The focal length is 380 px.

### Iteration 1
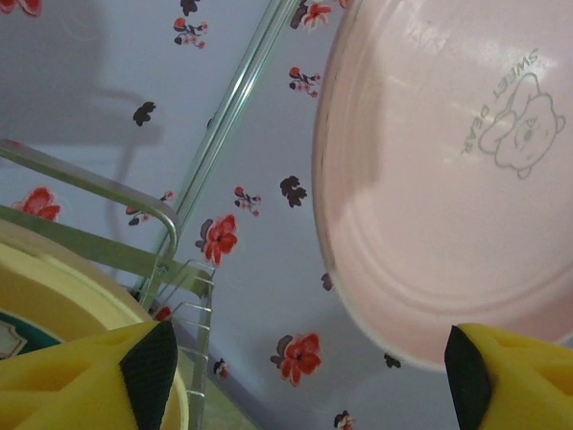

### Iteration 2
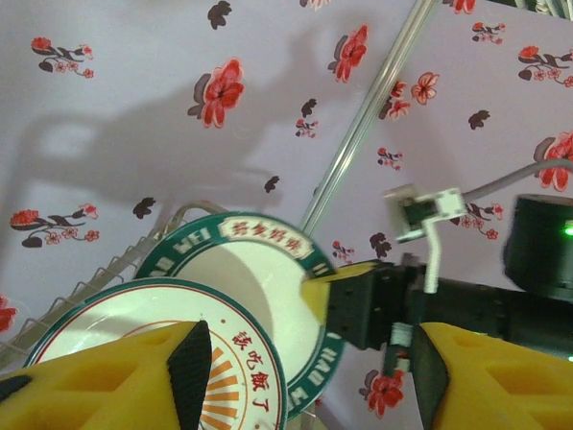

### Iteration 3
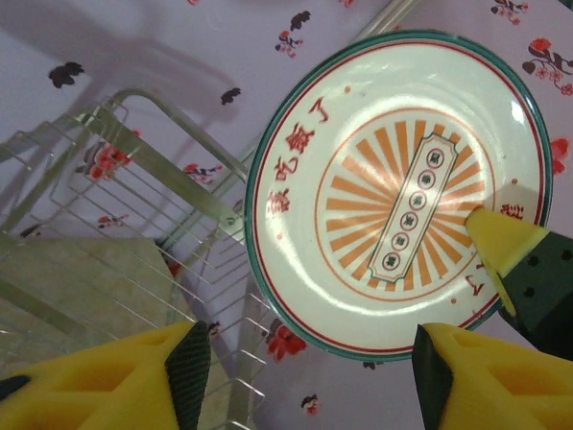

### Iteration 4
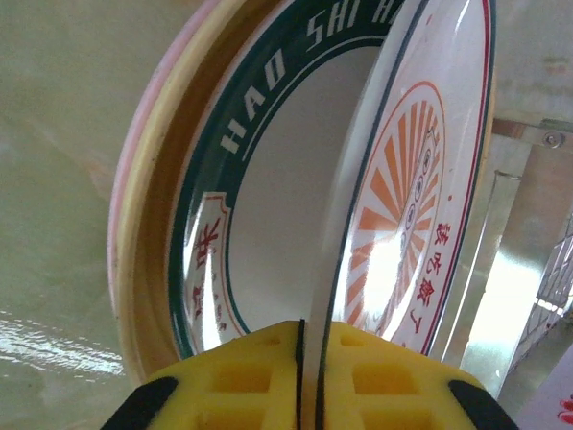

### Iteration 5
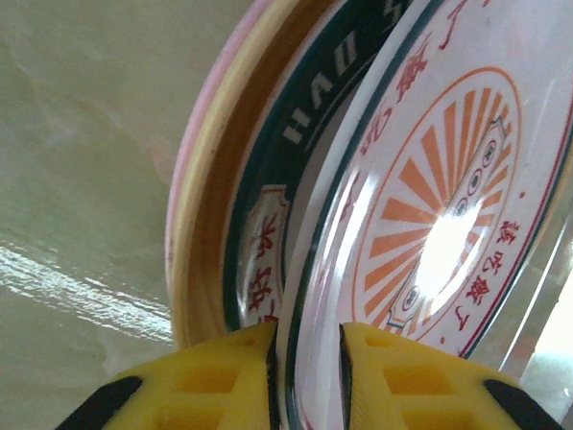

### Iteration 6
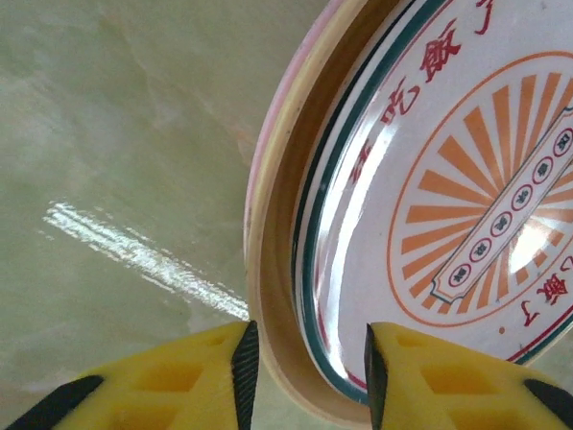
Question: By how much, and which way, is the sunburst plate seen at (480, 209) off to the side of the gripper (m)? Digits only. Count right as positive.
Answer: 0.062

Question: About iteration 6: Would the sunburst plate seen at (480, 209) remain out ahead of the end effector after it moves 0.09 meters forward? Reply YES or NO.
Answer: NO.

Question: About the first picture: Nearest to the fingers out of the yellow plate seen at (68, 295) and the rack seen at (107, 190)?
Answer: yellow plate

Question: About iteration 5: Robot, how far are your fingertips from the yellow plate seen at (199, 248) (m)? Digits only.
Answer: 0.034

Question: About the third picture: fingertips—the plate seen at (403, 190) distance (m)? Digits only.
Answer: 0.136

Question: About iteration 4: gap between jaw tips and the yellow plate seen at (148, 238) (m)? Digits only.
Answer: 0.044

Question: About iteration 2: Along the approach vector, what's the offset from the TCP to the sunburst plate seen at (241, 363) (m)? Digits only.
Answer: 0.113

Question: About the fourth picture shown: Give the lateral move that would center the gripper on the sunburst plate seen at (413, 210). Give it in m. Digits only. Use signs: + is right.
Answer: 0.043

